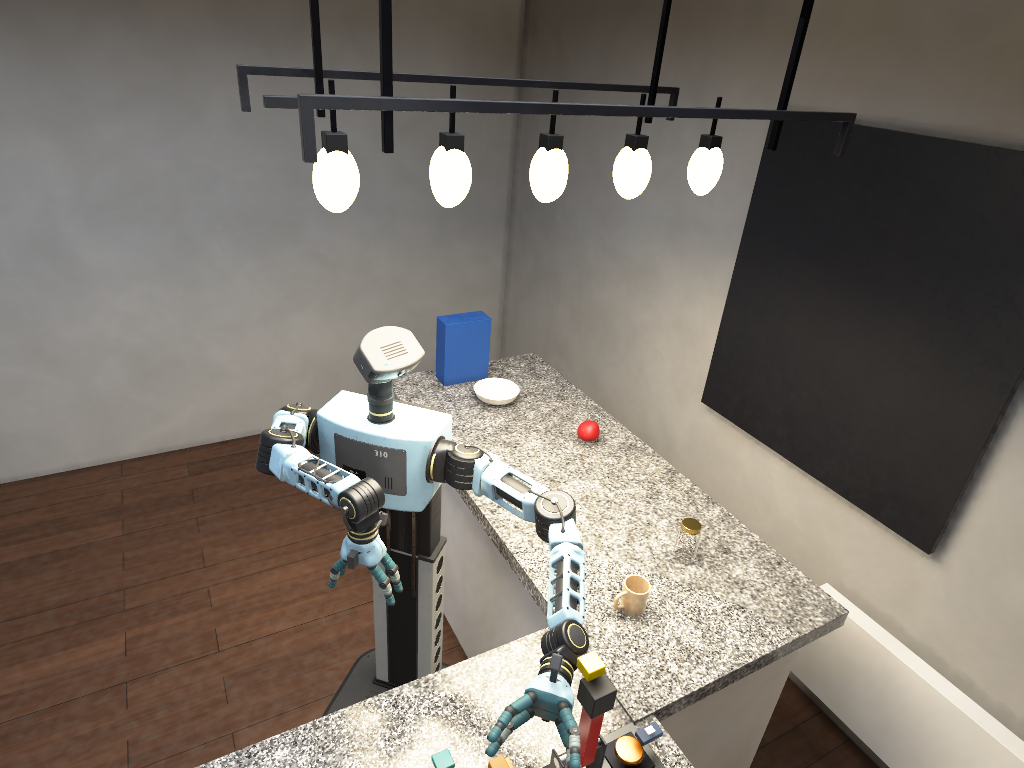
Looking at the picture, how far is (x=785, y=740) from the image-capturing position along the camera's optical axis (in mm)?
2477

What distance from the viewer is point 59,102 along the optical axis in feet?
9.346

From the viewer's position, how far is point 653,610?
180.6 centimetres

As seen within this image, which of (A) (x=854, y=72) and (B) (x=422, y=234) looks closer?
(A) (x=854, y=72)

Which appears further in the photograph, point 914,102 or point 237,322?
point 237,322

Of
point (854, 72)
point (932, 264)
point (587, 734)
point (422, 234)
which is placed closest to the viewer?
point (587, 734)

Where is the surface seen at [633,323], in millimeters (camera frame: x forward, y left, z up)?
(3253, -618, 308)

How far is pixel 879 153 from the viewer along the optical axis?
1.976 meters

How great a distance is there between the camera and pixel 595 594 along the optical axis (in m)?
1.843

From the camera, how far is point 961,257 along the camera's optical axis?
1823 millimetres

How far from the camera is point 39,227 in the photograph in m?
3.019

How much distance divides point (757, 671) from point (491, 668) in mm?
834

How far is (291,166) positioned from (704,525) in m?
2.767

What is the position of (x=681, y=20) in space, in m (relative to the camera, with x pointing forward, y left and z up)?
(2.643, -0.701, 1.503)

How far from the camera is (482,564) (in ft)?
7.590

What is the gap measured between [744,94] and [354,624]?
269.9cm

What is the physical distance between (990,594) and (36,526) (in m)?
4.029

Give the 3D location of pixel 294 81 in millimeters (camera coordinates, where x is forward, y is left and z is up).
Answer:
(3250, 1106, 1538)

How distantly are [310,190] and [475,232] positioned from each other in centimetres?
106.5

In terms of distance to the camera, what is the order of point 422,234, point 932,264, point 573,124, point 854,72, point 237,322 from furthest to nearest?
1. point 422,234
2. point 237,322
3. point 573,124
4. point 854,72
5. point 932,264

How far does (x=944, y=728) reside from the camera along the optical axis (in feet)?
6.634

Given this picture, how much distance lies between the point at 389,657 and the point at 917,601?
5.939 feet

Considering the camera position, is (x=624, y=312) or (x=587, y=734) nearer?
(x=587, y=734)
